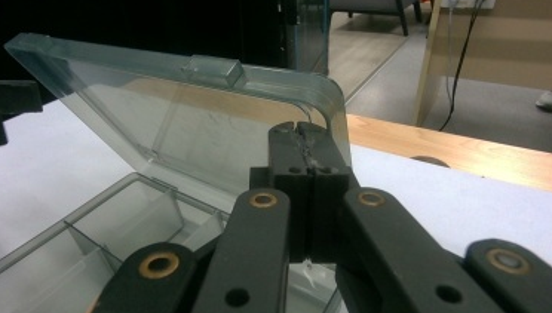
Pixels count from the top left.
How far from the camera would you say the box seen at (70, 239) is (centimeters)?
23.8 centimeters

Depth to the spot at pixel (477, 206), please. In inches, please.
10.6 inches

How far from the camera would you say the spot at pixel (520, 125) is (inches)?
64.4 inches

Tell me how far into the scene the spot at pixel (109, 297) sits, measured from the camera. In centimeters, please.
5.1 centimeters

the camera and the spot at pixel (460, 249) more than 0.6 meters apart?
no

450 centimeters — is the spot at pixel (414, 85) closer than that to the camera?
yes

